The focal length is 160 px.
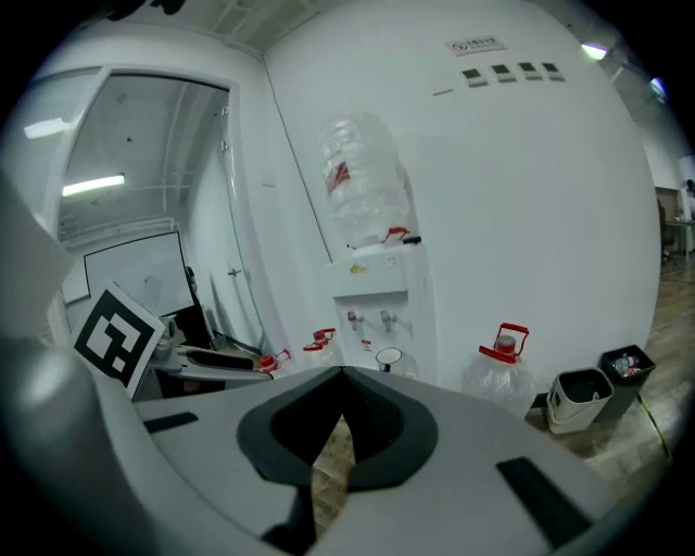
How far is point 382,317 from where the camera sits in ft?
1.361

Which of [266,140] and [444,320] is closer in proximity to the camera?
[444,320]

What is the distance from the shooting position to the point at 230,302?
1739 millimetres

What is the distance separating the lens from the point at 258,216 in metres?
0.802

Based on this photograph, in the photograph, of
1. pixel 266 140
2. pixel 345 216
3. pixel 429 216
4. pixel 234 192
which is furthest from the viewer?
pixel 266 140

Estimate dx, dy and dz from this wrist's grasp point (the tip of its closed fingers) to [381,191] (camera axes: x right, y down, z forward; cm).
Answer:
(10.4, -29.6, 30.6)

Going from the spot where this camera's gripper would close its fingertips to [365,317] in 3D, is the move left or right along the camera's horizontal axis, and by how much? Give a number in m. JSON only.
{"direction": "right", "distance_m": 0.065}

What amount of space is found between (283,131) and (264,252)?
76.2 centimetres

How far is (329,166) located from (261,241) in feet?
1.830

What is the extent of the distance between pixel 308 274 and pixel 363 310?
51.5 cm

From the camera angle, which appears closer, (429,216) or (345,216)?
(345,216)

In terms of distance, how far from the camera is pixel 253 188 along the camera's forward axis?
779 mm

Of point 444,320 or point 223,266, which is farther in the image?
point 223,266

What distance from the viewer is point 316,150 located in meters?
0.694

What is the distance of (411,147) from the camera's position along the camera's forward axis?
49.6 cm

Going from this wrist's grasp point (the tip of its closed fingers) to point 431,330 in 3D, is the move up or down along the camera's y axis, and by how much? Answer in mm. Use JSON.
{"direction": "down", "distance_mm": 131}

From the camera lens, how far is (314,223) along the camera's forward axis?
80.3cm

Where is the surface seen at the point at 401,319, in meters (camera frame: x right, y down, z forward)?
(0.150, 0.108, 0.430)

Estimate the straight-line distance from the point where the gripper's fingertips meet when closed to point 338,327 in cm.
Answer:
45.0

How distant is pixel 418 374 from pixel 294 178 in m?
1.049

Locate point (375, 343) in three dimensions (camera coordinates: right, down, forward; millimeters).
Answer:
(93, 204, 504)

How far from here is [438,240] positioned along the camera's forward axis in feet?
1.780

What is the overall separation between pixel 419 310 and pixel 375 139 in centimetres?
49.7

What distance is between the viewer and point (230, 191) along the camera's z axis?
71.0 cm

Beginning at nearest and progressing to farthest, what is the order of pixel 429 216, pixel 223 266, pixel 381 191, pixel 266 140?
pixel 381 191
pixel 429 216
pixel 266 140
pixel 223 266

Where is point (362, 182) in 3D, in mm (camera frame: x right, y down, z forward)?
(43, -268, 411)

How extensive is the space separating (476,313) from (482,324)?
5.4 centimetres
